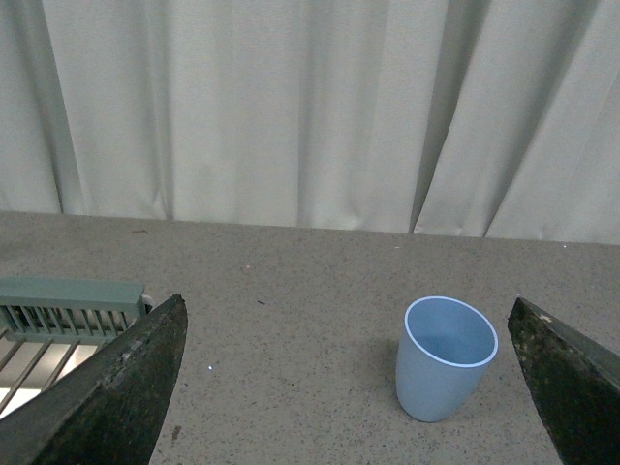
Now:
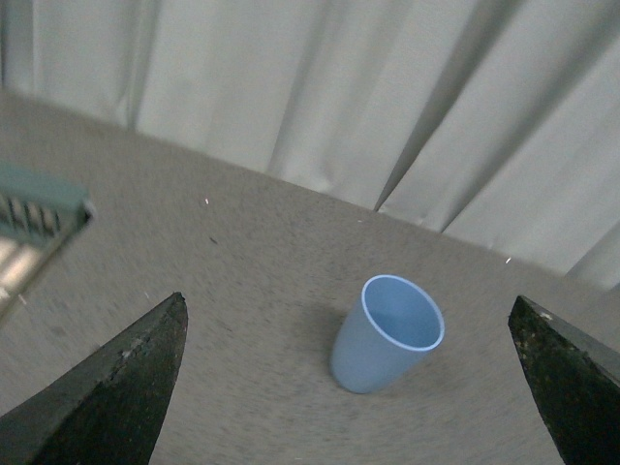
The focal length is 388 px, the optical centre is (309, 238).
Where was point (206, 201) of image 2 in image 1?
[248, 266]
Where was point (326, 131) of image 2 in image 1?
[341, 172]
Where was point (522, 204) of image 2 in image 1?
[559, 187]
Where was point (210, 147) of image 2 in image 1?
[241, 216]
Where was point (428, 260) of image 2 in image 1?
[477, 267]
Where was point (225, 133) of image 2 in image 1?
[250, 200]
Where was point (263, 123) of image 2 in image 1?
[281, 182]
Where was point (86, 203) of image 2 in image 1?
[145, 297]
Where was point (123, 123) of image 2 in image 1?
[162, 216]
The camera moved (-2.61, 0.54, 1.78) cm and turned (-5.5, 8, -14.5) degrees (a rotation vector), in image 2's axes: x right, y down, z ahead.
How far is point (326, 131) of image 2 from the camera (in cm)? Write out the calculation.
Match in image 1: (341, 172)
Lens distortion: small
With the camera's turn undone = (341, 172) rotated by (5.5, -8, 14.5) degrees = (308, 137)
Disparity in x = 308 − 326 = -18 px
Pixels from centre = 308 − 309 = -1 px
Depth = (focal length × move right − pixels from centre × move ahead) / disparity = (388 × (-2.61) − (-1) × 1.78) / (-18) = (-1012.68 − (-1.78)) / (-18) = -1010.9 / (-18) = 56.2 cm
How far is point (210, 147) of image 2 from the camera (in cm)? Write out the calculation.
Match in image 1: (241, 216)
Lens distortion: small
With the camera's turn undone = (241, 216) rotated by (5.5, -8, 14.5) degrees = (196, 153)
Disparity in x = 196 − 210 = -14 px
Pixels from centre = 196 − 309 = -113 px
Depth = (focal length × move right − pixels from centre × move ahead) / disparity = (388 × (-2.61) − (-113) × 1.78) / (-14) = (-1012.68 − (-201.14)) / (-14) = -811.54 / (-14) = 58.0 cm
